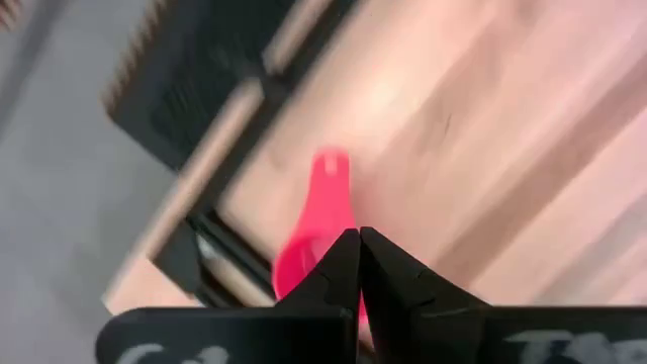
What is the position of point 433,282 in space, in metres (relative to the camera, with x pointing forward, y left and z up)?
(0.068, -0.022, -0.020)

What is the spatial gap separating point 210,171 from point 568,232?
31.4cm

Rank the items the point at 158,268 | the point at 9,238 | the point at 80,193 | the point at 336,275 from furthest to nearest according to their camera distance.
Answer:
the point at 9,238
the point at 80,193
the point at 158,268
the point at 336,275

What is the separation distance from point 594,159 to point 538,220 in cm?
6.3

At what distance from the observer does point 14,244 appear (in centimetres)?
151.0

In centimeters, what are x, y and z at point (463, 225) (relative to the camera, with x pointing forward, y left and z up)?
(27.9, -11.7, -3.4)

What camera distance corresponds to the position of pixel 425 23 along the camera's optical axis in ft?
0.884

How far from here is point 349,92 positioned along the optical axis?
0.946 feet

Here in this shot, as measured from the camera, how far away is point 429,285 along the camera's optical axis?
66mm

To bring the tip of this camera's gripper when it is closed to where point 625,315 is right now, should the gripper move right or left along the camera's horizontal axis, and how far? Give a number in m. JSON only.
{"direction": "right", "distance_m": 0.022}

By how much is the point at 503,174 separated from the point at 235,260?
0.249m

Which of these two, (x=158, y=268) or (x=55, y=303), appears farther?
(x=55, y=303)

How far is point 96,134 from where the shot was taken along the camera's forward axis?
135.0 centimetres

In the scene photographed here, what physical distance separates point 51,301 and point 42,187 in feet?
1.739

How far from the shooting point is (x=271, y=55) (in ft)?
0.938

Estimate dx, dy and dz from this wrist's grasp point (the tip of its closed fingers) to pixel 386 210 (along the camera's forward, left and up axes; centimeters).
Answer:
(18.2, -4.3, -0.3)

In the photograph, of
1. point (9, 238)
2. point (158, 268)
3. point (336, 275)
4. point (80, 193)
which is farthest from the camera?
point (9, 238)

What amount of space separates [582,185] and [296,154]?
23.7 cm

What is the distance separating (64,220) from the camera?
143.2 cm

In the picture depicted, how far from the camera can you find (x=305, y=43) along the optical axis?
28.0cm

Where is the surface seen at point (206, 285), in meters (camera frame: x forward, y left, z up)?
(0.314, 0.115, -0.096)

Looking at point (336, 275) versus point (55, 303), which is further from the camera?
point (55, 303)

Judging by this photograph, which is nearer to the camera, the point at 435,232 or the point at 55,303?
the point at 435,232

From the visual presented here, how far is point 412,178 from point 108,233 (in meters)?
1.502

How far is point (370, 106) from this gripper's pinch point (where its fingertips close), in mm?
199

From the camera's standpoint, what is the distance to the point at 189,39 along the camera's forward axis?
309mm

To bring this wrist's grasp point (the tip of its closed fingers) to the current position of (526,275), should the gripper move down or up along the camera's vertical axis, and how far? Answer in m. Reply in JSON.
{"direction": "down", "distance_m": 0.056}
